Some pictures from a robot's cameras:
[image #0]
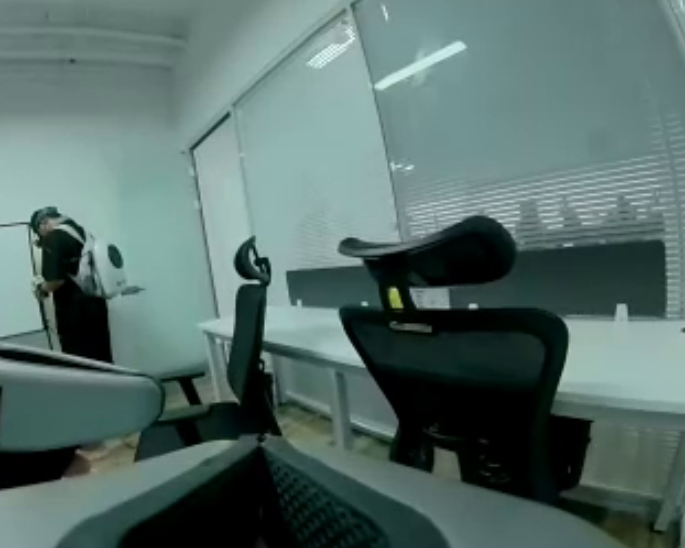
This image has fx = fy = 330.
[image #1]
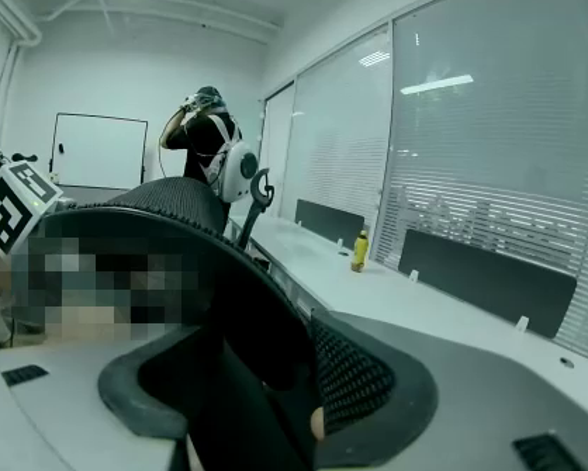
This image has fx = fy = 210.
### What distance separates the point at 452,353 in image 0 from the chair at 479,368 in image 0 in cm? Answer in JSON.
{"answer_cm": 6.1}

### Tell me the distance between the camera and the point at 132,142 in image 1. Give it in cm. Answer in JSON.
{"answer_cm": 198.7}

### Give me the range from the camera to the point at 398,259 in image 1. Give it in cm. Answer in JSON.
{"answer_cm": 117.2}

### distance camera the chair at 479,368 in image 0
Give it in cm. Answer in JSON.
{"answer_cm": 65.2}

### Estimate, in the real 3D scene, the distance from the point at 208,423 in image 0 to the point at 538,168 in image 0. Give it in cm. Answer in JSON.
{"answer_cm": 160.0}

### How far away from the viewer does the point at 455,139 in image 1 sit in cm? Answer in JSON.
{"answer_cm": 86.3}

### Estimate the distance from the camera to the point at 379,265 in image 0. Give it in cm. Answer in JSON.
{"answer_cm": 64.9}

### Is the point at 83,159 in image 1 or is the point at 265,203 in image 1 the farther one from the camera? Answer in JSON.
{"answer": "point at 83,159 in image 1"}

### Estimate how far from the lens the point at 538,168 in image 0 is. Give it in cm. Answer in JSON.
{"answer_cm": 117.0}

